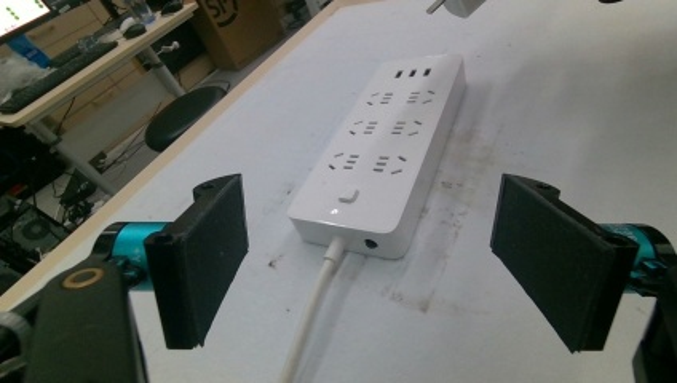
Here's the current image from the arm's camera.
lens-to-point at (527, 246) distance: 8.8 centimetres
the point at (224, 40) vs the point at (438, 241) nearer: the point at (438, 241)
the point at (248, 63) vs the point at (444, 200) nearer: the point at (444, 200)
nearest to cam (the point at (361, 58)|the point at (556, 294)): the point at (556, 294)
